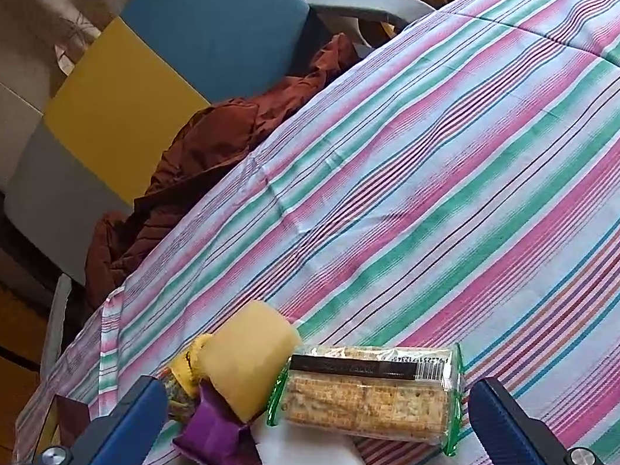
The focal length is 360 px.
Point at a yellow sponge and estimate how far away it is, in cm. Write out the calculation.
Location: (245, 355)
Endpoints: (217, 391), (288, 322)
Size in pixels = √((288 - 217)² + (391 - 322)²) = 99 px
Physical size ≈ 6.6 cm
Distance from the camera = focal length · physical size / size in pixels = 360 · 6.6 / 99 = 24.0 cm
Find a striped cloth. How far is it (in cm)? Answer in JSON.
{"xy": [549, 180], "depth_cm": 20.1}
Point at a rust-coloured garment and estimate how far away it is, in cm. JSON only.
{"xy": [222, 132], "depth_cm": 54.9}
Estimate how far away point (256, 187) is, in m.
0.41
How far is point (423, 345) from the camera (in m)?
0.21
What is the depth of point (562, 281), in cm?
17.0
